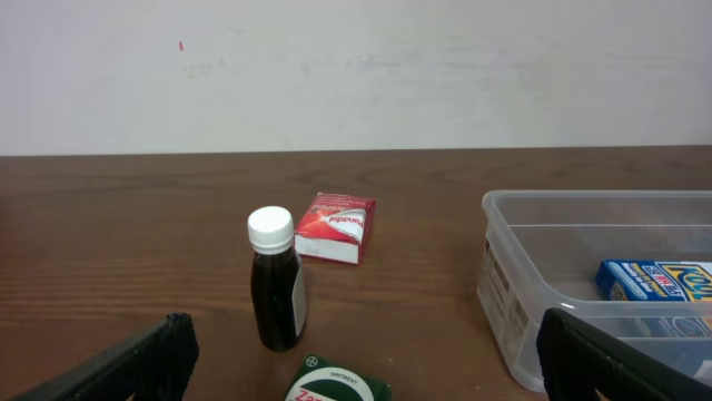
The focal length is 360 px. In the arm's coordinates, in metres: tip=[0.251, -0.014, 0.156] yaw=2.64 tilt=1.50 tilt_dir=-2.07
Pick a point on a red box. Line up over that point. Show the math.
Red box: pixel (332, 230)
Spot straight below the gripper: below the image
Error right in the image ≈ -0.023 m
Error up in the image ≈ 0.236 m
Image right, in the arm's axes = (cos(yaw), sin(yaw)) = (cos(2.64), sin(2.64)) = (-0.877, 0.481)
Image up, in the arm's axes = (-sin(yaw), cos(yaw)) = (-0.481, -0.877)
Move = error right × image right + error up × image up = -0.023 × (-0.877, 0.481) + 0.236 × (-0.481, -0.877) = (-0.093, -0.218) m
New position = tip + move = (0.251, -0.014) + (-0.093, -0.218) = (0.158, -0.232) m
Length of the move = √((-0.093)² + (-0.218)²) = 0.237 m
Lined up before moving (within 0.02 m)? 0.237 ≥ 0.02, so no
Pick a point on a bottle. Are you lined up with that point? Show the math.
Bottle: pixel (278, 274)
Spot straight below the gripper: below the image
Error right in the image ≈ -0.053 m
Error up in the image ≈ 0.124 m
Image right, in the arm's axes = (cos(yaw), sin(yaw)) = (cos(2.64), sin(2.64)) = (-0.877, 0.481)
Image up, in the arm's axes = (-sin(yaw), cos(yaw)) = (-0.481, -0.877)
Move = error right × image right + error up × image up = -0.053 × (-0.877, 0.481) + 0.124 × (-0.481, -0.877) = (-0.013, -0.134) m
New position = tip + move = (0.251, -0.014) + (-0.013, -0.134) = (0.238, -0.148) m
Length of the move = √((-0.013)² + (-0.134)²) = 0.135 m
Lined up (within 0.02 m)? 0.135 ≥ 0.02, so no
